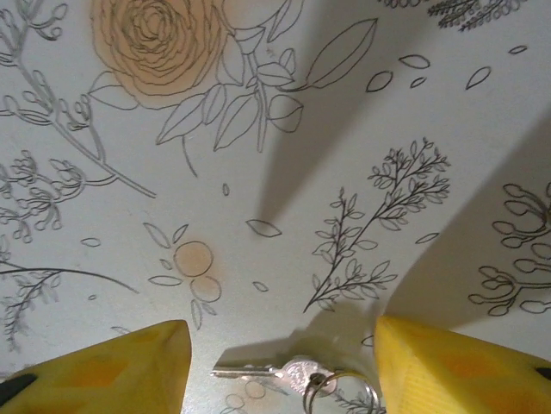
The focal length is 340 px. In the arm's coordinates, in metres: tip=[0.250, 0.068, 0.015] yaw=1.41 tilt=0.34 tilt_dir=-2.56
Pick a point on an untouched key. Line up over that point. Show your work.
Untouched key: pixel (258, 373)
Going straight down, the gripper lands at: (286, 324)
Offset right in the image ≈ -0.009 m
Offset up in the image ≈ -0.018 m
Image right, in the arm's axes = (cos(yaw), sin(yaw)) = (cos(1.41), sin(1.41)) = (0.160, 0.987)
Image up, in the arm's axes = (-sin(yaw), cos(yaw)) = (-0.987, 0.160)
Move = offset right × image right + offset up × image up = -0.009 × (0.160, 0.987) + (-0.018) × (-0.987, 0.160) = (0.016, -0.012) m
New position = tip + move = (0.250, 0.068) + (0.016, -0.012) = (0.266, 0.056) m
Length of the move = √(0.016² + (-0.012)²) = 0.02000 m
Lined up before the move (within 0.02 m)? 0.02000 ≥ 0.02, so no
